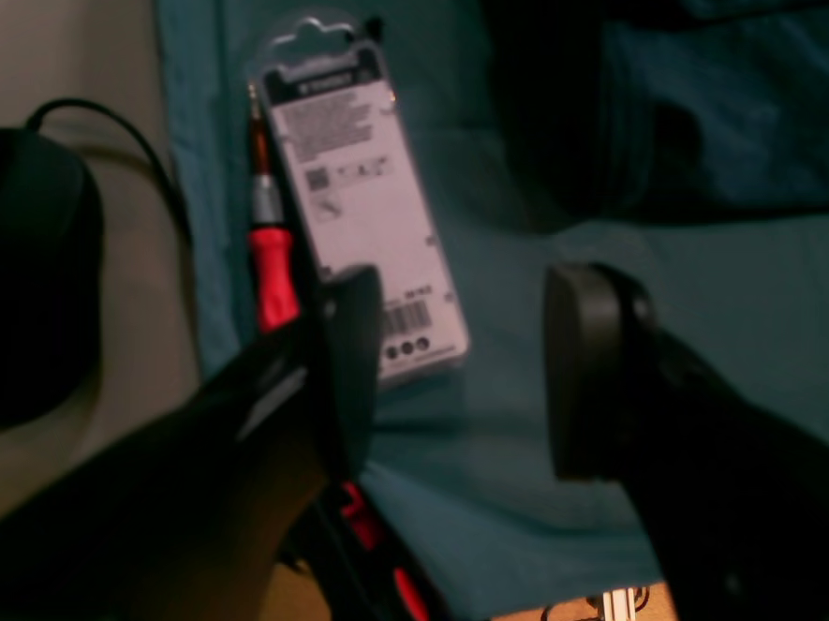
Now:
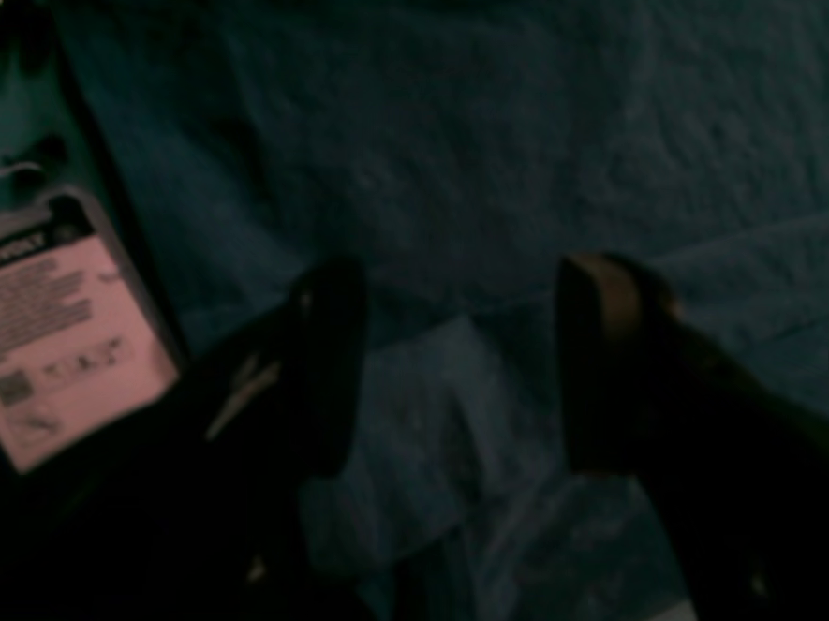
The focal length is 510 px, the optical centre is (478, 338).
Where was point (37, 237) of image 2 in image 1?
[347, 75]
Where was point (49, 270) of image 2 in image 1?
[350, 100]
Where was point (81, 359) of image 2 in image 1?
[360, 167]
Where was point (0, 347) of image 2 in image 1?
[314, 149]
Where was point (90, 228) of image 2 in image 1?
[379, 74]
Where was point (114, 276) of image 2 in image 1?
[389, 111]
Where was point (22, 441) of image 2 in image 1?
[318, 217]
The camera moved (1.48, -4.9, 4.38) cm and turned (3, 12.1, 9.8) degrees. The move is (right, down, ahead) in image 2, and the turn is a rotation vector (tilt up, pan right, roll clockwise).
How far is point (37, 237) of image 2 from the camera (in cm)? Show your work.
Match in image 1: (347, 75)
Lens distortion: small
Without the rotation = (347, 75) rotated by (-3, -12.1, -9.8) degrees = (184, 123)
Parallax in x = 184 - 37 = 147 px
Pixels from centre = 184 - 478 = -294 px
Depth = (focal length * move right - pixels from centre * move ahead) / parallax = (510 * 1.48 - (-294) * 4.38) / 147 = (754.8 - (-1287.72)) / 147 = 2042.52 / 147 = 13.9 cm
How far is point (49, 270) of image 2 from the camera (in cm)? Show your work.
Match in image 1: (350, 100)
Lens distortion: small
Without the rotation = (350, 100) rotated by (-3, -12.1, -9.8) degrees = (192, 149)
Parallax in x = 192 - 49 = 143 px
Pixels from centre = 192 - 478 = -286 px
Depth = (focal length * move right - pixels from centre * move ahead) / parallax = (510 * 1.48 - (-286) * 4.38) / 143 = (754.8 - (-1252.68)) / 143 = 2007.48 / 143 = 14.0 cm
